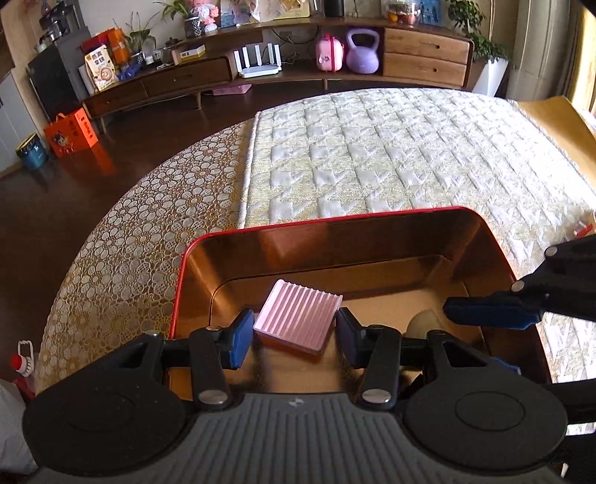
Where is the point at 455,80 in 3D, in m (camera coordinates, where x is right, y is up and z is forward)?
(0.902, 0.942, 1.171)

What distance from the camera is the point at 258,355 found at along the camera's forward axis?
167 mm

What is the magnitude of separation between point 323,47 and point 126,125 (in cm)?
141.9

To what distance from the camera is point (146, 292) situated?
214mm

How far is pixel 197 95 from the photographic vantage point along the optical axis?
145.2cm

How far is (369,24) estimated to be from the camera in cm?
105.6

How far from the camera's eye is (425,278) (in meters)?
0.185

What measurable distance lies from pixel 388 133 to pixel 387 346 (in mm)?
300

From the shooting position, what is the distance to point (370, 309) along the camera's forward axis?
0.583 feet

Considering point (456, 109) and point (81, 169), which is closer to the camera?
point (456, 109)

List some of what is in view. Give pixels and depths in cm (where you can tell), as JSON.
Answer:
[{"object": "pink ribbed block", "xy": [298, 320], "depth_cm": 15.8}, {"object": "lace cloth", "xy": [130, 242]}, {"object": "quilted runner", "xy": [391, 156], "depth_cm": 28.4}]

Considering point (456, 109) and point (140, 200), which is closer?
point (140, 200)

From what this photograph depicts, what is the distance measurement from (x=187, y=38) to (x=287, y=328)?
1.790 metres

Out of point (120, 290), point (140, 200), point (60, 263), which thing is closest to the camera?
point (120, 290)

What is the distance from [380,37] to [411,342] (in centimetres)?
156.3

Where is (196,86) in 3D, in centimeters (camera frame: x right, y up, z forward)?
(-58.0, 95.1, 137.2)

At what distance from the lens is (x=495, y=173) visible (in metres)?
0.260

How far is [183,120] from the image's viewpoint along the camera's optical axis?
4.831ft
